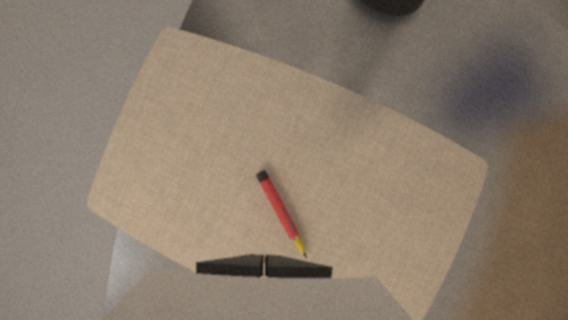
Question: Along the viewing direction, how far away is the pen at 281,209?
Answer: 0.255 m

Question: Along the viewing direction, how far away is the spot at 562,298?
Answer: 0.239 m

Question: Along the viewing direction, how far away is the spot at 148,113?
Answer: 0.279 m

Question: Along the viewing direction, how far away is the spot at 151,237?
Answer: 0.268 m

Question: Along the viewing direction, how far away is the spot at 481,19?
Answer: 0.274 m

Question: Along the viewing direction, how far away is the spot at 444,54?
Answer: 0.272 m

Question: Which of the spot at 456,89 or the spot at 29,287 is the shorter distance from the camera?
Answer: the spot at 456,89

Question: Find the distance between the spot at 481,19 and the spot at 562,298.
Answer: 0.362 m

